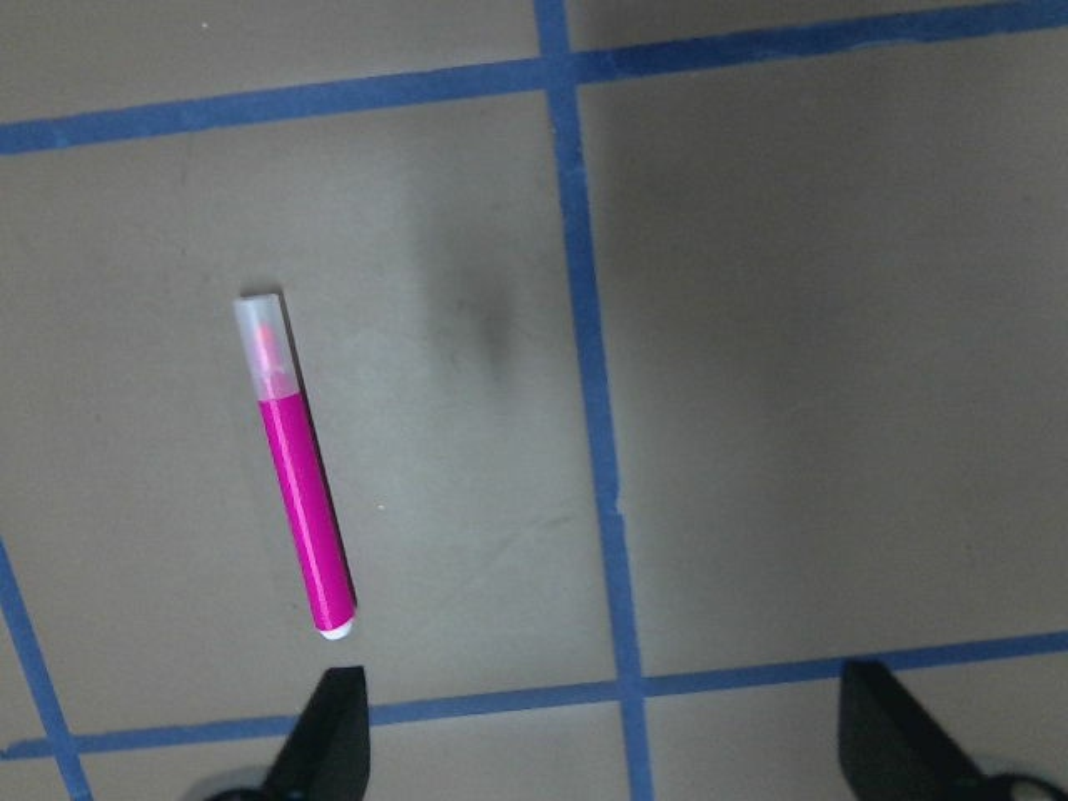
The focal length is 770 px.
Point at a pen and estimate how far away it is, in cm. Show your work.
Pixel: (264, 334)
Opposite edges: (255, 296), (341, 636)
Span in the image = sqrt((341 - 255)^2 + (636 - 296)^2) = 351 px
Real span: about 13.2 cm
Distance = focal length * real span / span in the image = 770 * 13.2 / 351 = 29.0 cm
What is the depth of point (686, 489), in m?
0.294
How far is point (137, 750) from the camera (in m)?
0.327
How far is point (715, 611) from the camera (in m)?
0.309
